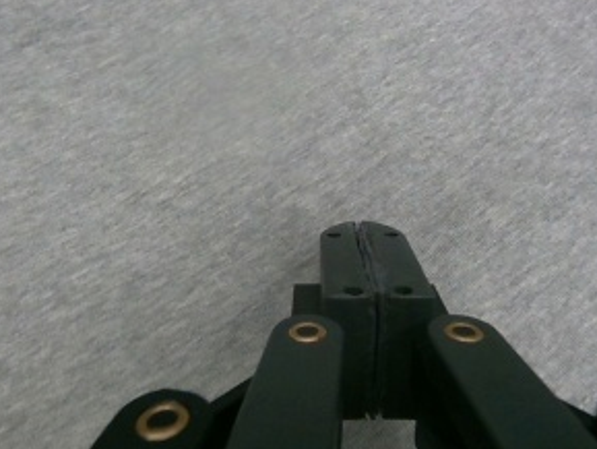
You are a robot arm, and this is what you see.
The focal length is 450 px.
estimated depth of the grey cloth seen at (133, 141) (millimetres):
166
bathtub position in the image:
Not in this picture
